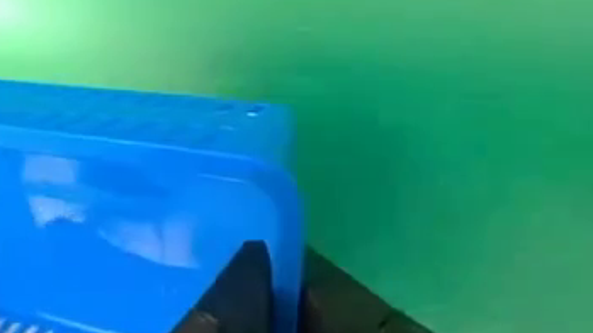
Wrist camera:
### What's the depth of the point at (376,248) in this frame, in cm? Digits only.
17.7

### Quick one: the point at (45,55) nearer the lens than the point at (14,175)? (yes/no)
no

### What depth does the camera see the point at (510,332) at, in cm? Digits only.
16.0

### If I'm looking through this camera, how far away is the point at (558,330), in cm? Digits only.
15.2

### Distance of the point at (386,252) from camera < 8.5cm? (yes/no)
no

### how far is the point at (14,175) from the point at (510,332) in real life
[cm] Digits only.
15.9

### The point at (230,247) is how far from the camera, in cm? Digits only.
16.3

